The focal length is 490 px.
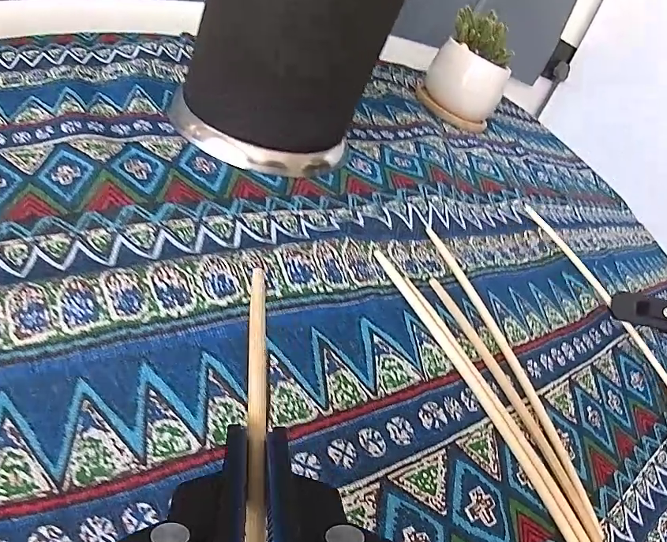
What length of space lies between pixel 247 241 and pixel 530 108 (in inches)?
34.23

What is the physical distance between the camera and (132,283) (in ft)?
0.580

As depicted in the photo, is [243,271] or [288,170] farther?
[288,170]

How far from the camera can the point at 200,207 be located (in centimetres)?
22.4

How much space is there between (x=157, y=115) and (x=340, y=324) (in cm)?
17.4

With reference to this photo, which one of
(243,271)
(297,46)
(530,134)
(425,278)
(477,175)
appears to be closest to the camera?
(243,271)

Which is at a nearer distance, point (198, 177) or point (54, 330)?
point (54, 330)

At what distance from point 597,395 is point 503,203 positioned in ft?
0.563

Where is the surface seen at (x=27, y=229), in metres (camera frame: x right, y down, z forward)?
(-0.127, -0.021, 0.174)

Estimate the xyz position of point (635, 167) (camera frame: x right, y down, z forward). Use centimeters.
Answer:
(56.8, -20.2, 76.4)

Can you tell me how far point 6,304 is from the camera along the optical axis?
0.146 meters

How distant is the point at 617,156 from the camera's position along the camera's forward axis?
794mm

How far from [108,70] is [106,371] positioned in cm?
24.7

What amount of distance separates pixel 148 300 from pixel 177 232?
0.043 meters

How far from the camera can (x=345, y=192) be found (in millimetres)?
286

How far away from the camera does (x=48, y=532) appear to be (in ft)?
0.340

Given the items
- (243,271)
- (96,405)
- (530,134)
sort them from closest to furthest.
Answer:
(96,405) → (243,271) → (530,134)

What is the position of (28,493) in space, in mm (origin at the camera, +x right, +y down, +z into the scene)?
(-86, 63, 108)

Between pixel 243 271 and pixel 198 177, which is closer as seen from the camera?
pixel 243 271

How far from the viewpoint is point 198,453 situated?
14.2cm

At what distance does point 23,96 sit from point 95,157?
91mm

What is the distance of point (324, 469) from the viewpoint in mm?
156

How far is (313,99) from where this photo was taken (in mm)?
254
